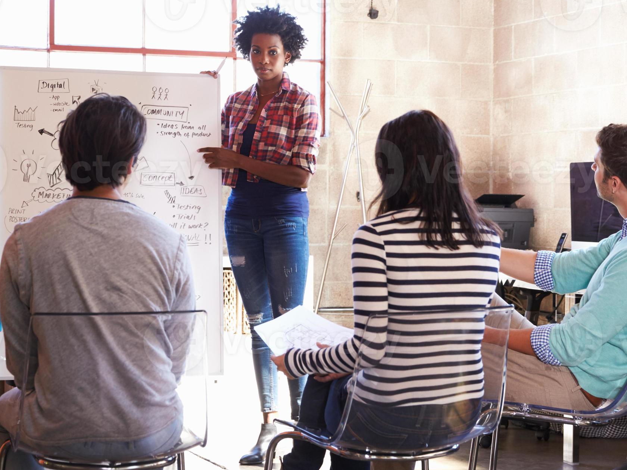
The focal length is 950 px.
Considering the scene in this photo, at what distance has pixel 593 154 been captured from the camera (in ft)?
15.5

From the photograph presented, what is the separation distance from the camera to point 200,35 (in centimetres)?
487

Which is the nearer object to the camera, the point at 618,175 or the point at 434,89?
the point at 618,175

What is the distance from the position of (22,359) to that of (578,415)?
142 cm

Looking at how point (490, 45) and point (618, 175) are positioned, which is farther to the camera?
point (490, 45)

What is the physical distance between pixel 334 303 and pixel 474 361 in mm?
3028

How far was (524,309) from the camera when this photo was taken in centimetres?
467

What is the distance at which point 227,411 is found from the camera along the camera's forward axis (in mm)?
4499

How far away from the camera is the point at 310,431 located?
7.18 feet

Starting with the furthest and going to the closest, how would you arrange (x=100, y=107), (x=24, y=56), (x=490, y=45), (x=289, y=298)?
(x=490, y=45)
(x=24, y=56)
(x=289, y=298)
(x=100, y=107)

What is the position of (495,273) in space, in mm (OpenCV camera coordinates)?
(396, 83, 2137)

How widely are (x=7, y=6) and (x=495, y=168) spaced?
2764 millimetres

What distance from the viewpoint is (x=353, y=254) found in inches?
82.6

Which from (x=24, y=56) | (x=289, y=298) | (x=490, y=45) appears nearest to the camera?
(x=289, y=298)

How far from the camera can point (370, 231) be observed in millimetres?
2053

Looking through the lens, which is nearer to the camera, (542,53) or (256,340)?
(256,340)

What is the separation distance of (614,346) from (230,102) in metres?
1.71

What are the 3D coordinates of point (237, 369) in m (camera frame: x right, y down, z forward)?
(-0.40, 0.71, 5.04)

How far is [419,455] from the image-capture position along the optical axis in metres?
2.11

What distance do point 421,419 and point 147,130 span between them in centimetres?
179

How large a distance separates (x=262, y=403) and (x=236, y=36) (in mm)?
1419

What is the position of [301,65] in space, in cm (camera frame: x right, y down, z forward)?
(-6, -91, 507)

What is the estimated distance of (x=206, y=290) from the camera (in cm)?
353
